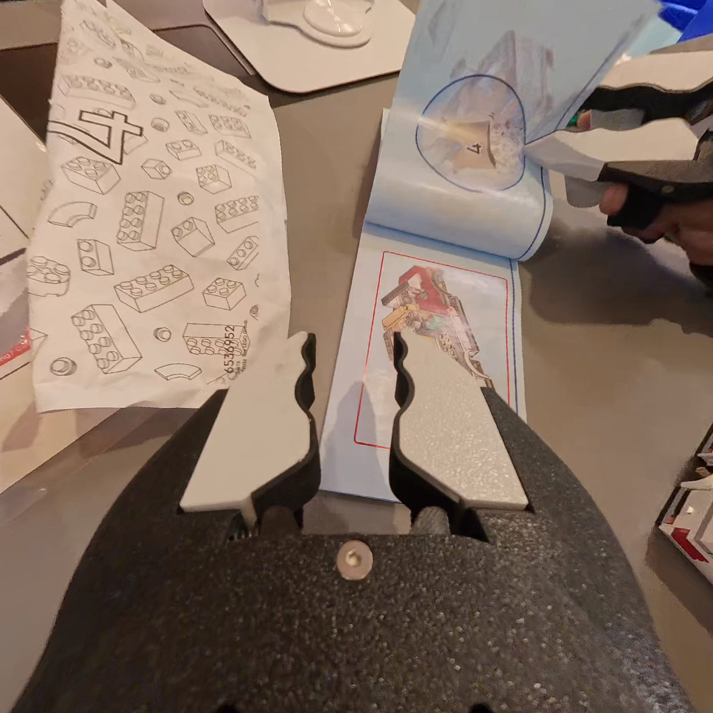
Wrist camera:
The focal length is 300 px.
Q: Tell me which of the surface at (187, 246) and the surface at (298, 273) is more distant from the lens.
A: The surface at (298, 273).
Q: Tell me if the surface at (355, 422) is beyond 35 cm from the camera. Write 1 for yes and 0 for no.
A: 0
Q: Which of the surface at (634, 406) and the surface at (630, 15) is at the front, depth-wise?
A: The surface at (630, 15).
